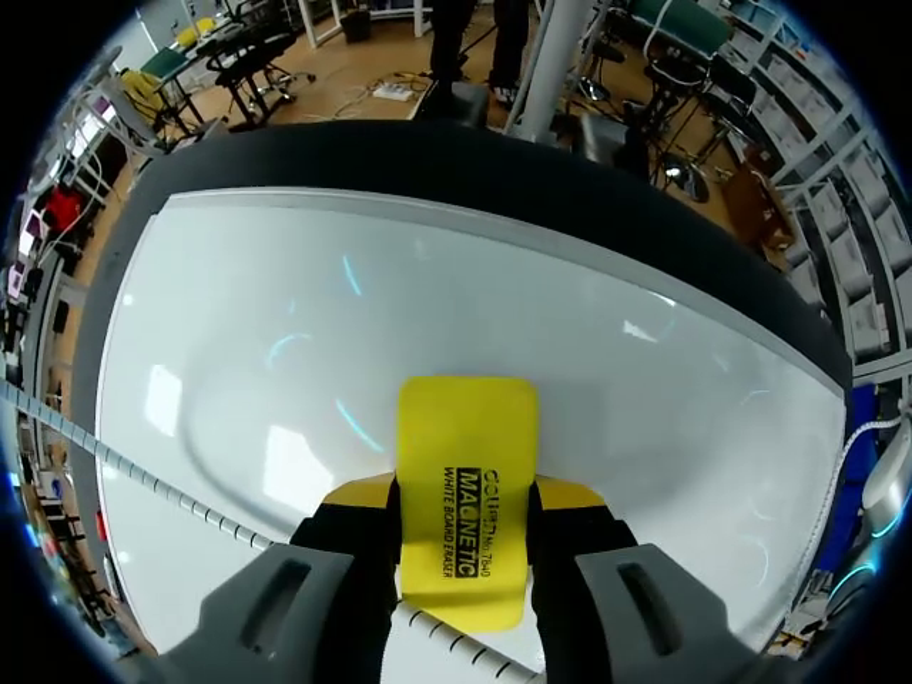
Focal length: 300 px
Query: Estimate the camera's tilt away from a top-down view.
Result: about 13 deg
